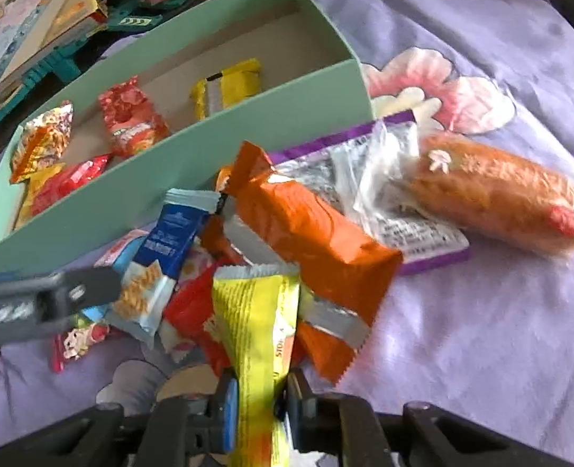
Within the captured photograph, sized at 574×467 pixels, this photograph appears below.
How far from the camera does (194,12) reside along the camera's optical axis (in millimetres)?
370

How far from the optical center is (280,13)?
38.6 centimetres

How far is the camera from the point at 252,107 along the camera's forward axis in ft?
0.720

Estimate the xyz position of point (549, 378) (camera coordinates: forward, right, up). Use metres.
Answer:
(0.131, 0.114, -0.057)

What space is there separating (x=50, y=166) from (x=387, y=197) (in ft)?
1.336

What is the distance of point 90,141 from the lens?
39.7 centimetres

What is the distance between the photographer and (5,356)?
0.262 m

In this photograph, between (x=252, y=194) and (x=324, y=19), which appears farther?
(x=324, y=19)

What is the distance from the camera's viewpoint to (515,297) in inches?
6.21

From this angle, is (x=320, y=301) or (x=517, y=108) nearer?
(x=320, y=301)

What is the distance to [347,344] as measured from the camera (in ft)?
0.519

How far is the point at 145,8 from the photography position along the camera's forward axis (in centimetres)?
54.7

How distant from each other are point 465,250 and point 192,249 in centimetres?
14.4

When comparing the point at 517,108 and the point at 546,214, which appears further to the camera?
the point at 517,108

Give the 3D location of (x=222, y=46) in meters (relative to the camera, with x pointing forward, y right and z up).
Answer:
(0.397, -0.068, 0.210)

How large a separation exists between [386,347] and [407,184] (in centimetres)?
7.6

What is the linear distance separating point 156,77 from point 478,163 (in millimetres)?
380
